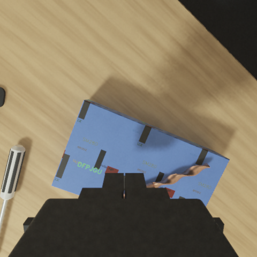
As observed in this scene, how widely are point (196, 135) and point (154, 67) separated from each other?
89 millimetres

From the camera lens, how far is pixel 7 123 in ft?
0.67

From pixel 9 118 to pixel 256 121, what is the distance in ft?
0.89

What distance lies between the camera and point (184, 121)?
0.711ft

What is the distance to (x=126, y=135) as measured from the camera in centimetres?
17.9

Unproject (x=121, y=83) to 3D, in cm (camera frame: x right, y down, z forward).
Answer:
(-0.8, -4.8, 20.5)

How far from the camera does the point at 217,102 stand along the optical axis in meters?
0.22

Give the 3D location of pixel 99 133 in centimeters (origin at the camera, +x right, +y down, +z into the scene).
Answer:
(-2.7, 0.4, 17.7)

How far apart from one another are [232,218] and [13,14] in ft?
1.09

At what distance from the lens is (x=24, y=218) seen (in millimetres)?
222

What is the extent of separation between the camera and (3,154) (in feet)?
0.68

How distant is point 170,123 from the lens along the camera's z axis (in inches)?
8.50

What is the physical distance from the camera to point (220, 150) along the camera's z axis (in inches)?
8.87

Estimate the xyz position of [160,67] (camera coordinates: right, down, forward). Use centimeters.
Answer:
(3.4, -6.5, 20.5)

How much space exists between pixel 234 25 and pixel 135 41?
0.17m

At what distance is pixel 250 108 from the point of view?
220 mm
